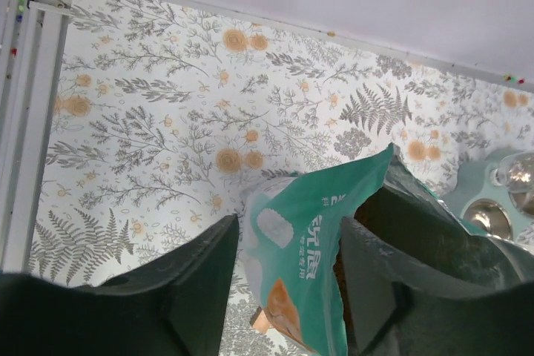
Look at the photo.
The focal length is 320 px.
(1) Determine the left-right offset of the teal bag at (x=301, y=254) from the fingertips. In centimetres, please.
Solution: Right by 0.7 centimeters
